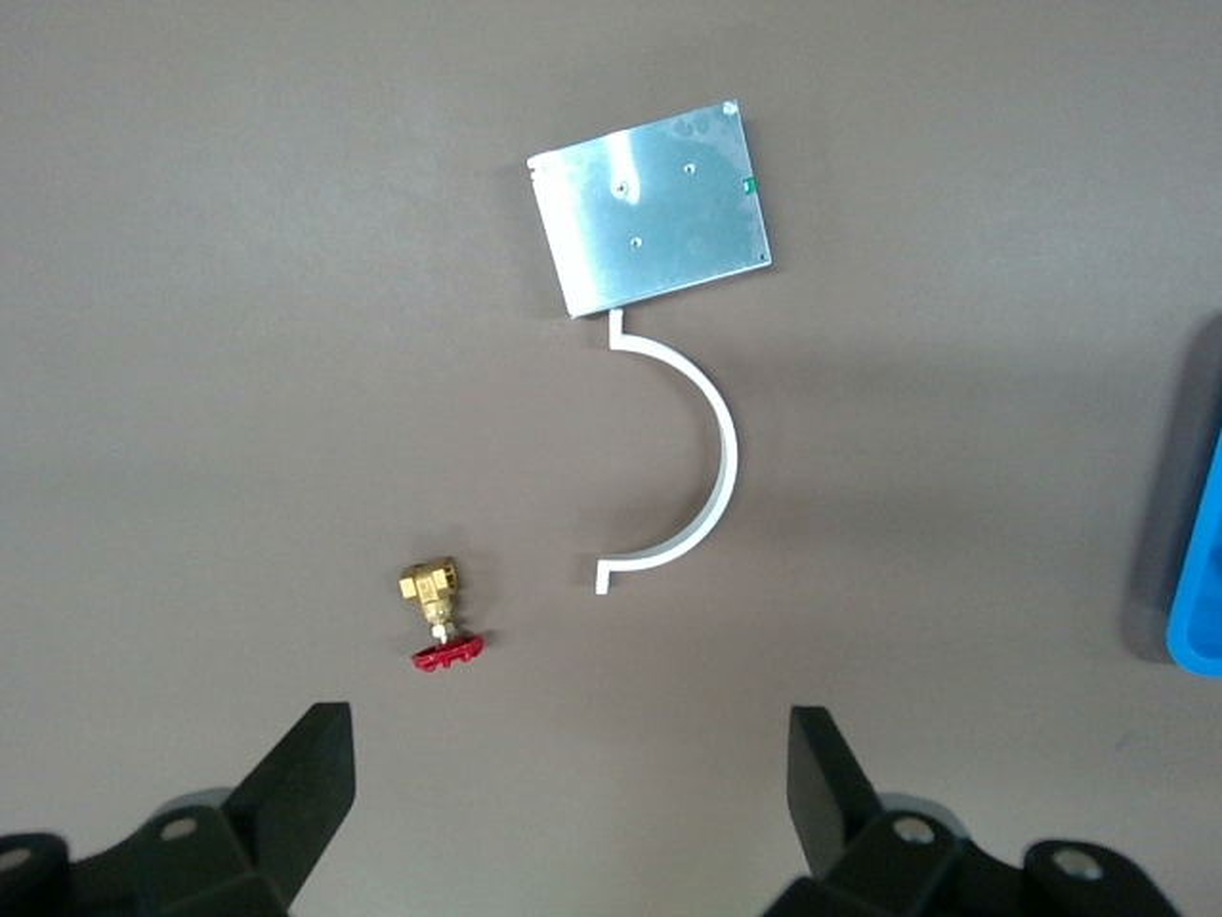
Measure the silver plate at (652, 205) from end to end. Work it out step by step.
Actual size: about 13.1 cm
Endpoints: (547, 238), (755, 180)
Apparent size = sqrt((755 - 547)^2 + (238 - 180)^2) = 216 px
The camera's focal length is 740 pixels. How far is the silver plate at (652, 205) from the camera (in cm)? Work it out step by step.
Distance from the camera = focal length * actual size / apparent size = 740 * 13.1 / 216 = 44.9 cm
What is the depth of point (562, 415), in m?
0.518
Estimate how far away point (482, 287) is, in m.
0.499
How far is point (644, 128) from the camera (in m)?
0.438
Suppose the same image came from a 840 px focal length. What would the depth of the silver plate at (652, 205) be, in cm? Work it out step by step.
Distance from the camera = focal length * actual size / apparent size = 840 * 13.1 / 216 = 50.9 cm
